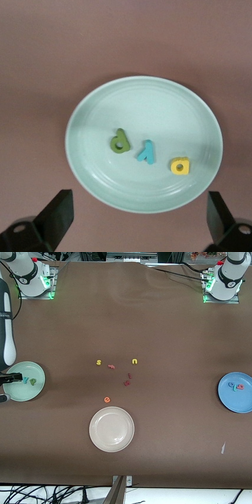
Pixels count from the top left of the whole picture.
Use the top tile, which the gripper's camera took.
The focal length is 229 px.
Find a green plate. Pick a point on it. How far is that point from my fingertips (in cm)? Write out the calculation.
Where the fingertips would meet: at (142, 196), depth ~ 16.4 cm
Green plate: at (144, 103), depth ~ 28.6 cm
Forward = object depth - fingertip depth = 28.6 - 16.4 = 12.2 cm
Right of the fingertips ~ -0.5 cm
Down from the fingertips ~ -7.2 cm
Total distance = sqrt(forward**2 + right**2 + down**2) = sqrt(12.2**2 + (-0.5)**2 + (-7.2)**2) = 14.2 cm
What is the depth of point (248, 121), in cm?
29.5
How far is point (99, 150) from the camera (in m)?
0.31
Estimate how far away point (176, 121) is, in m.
0.29
